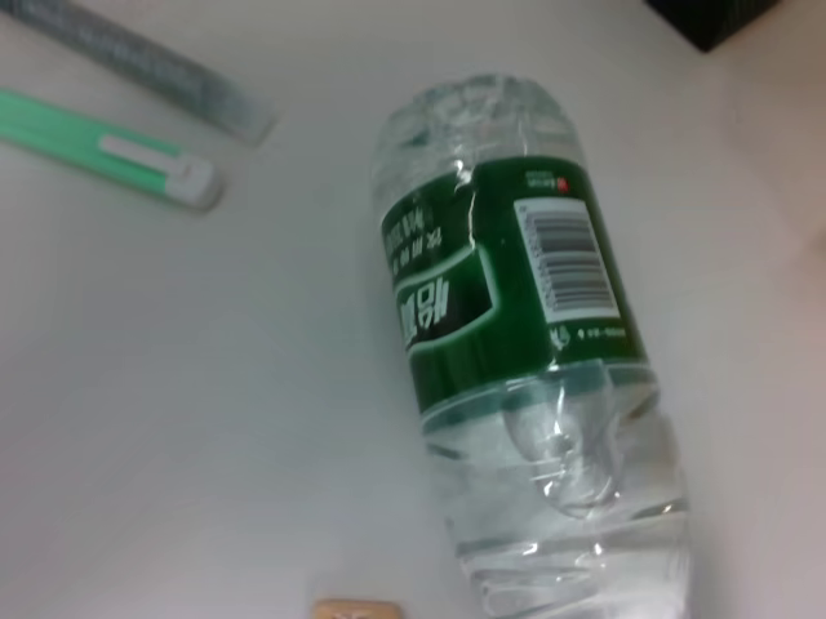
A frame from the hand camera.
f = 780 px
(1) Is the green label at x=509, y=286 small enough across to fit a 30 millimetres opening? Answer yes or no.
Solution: No.
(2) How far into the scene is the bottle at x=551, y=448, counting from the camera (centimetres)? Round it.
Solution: 17 centimetres.
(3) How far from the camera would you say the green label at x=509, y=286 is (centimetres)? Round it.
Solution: 18 centimetres.
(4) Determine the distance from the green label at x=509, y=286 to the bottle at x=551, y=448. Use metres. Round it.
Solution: 0.04 metres.
